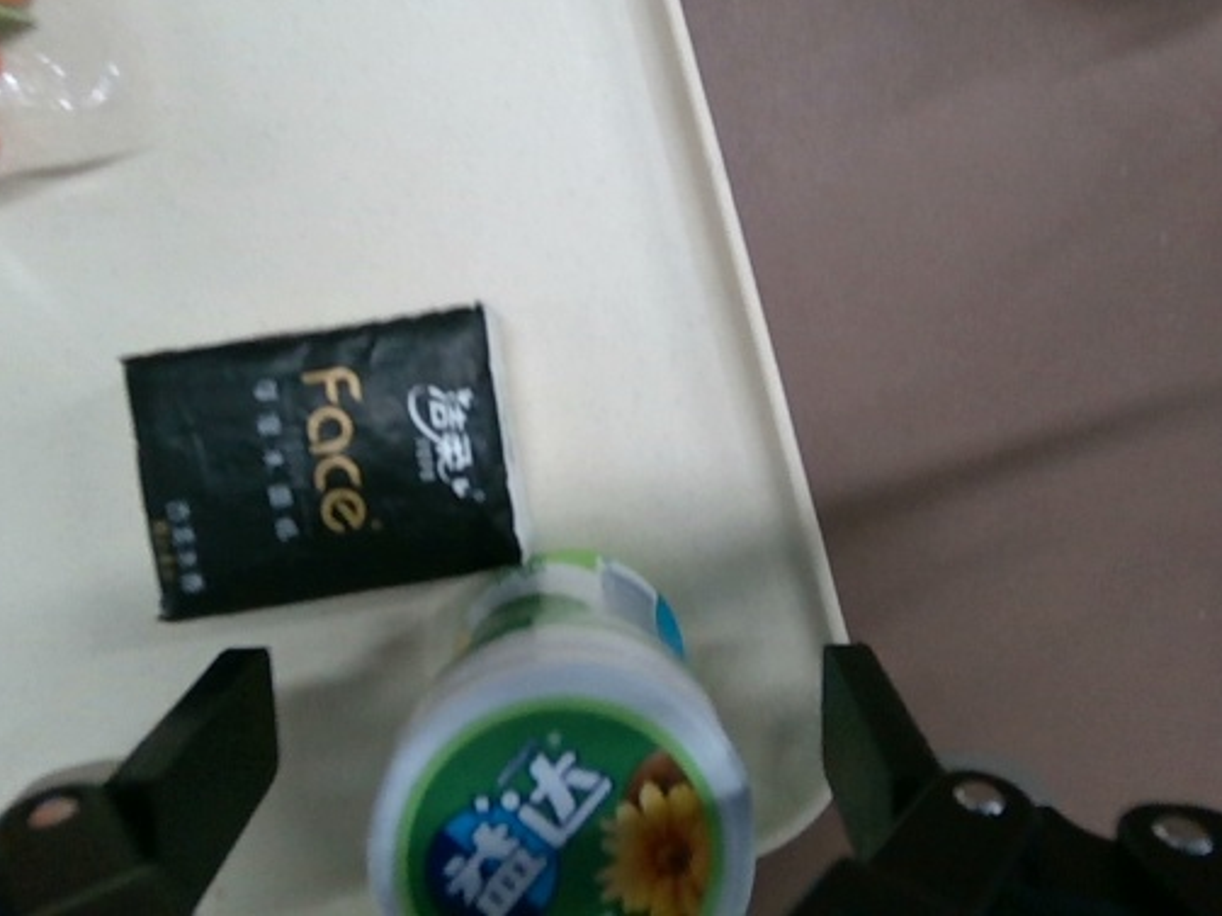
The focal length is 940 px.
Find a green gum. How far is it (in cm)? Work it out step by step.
Pixel: (564, 788)
Edges: (399, 737), (727, 737)
Size in pixels = 727 − 399 = 328 px
Physical size ≈ 4.7 cm
Distance from the camera = focal length × physical size ÷ size in pixels = 940 × 4.7 ÷ 328 = 13.5 cm
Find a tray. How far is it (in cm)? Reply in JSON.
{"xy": [314, 88], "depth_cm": 21.1}
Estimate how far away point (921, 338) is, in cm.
21.7
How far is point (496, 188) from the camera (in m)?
0.213
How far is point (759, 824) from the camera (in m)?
0.210
